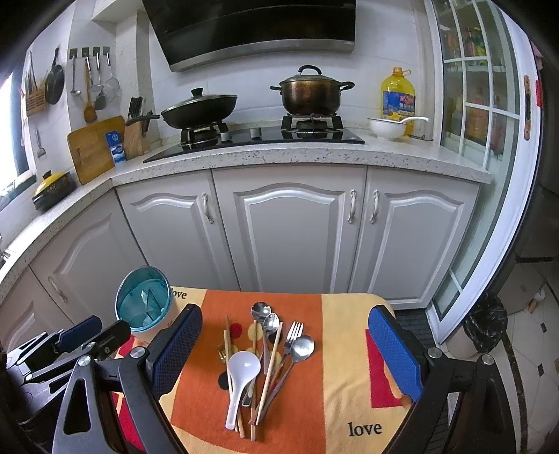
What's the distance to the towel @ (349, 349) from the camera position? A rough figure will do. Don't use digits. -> Three hundred forty-seven millimetres
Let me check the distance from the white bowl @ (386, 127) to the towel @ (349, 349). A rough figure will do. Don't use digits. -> Six hundred eighty-one millimetres
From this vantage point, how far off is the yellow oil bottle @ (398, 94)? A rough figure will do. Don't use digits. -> Six hundred sixty-four millimetres
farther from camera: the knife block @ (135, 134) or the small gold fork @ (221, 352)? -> The knife block
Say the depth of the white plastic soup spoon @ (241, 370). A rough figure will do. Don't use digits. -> Three hundred thirteen millimetres
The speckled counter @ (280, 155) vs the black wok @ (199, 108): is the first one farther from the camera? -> No
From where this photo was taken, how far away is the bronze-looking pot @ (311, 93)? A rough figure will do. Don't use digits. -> Five hundred ninety-one millimetres
